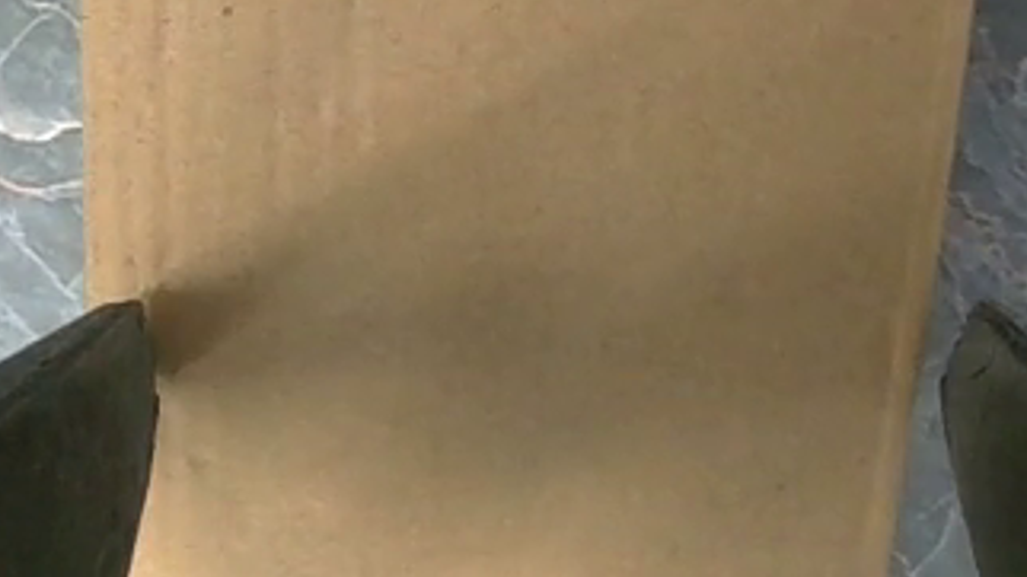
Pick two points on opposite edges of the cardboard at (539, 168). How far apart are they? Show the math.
Actual size ≈ 9.0 cm
Edges: (87, 168), (945, 168)
Size in the image = 945 - 87 = 858 px
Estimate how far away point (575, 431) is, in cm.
15.0
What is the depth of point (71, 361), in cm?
12.4
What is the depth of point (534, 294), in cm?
14.7
